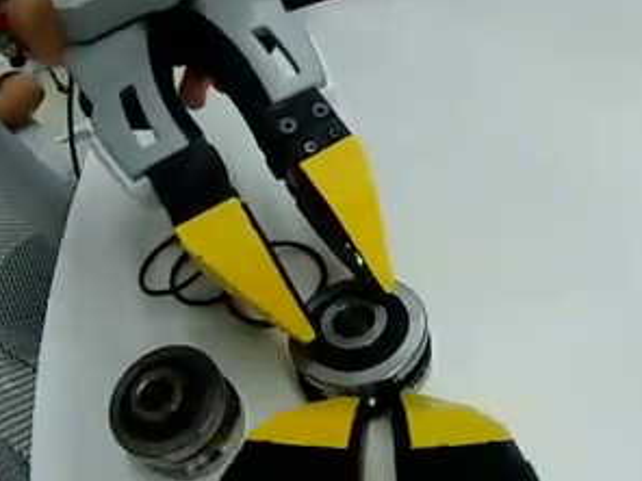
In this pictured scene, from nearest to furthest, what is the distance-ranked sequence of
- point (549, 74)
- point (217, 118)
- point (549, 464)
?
point (549, 464) < point (549, 74) < point (217, 118)

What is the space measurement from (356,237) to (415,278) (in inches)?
1.67

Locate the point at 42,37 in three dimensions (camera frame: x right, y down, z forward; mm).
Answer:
(-128, -85, 164)

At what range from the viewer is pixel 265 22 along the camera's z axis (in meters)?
0.150

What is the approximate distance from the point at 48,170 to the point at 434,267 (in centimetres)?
30.0

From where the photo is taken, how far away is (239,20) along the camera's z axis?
149 millimetres

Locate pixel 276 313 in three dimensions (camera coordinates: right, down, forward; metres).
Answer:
(-0.013, 0.020, 0.128)

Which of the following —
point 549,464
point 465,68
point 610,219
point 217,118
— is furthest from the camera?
point 217,118

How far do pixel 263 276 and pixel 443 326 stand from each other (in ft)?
0.201

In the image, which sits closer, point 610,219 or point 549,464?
point 549,464

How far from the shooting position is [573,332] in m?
0.127

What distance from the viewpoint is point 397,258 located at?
0.175 meters

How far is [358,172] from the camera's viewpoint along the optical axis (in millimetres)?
137

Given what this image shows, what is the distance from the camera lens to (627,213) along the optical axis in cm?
15.4

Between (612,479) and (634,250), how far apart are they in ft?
0.287

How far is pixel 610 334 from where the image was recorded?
4.78 inches

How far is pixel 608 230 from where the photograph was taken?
0.152 metres

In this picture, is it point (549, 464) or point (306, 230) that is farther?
point (306, 230)

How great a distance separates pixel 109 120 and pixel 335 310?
94mm

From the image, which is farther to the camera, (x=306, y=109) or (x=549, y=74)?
(x=549, y=74)

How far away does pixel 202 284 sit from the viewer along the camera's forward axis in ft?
0.634

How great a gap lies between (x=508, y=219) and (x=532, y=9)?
30.9cm

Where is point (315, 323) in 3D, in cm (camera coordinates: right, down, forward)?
(-0.2, 2.5, 13.4)
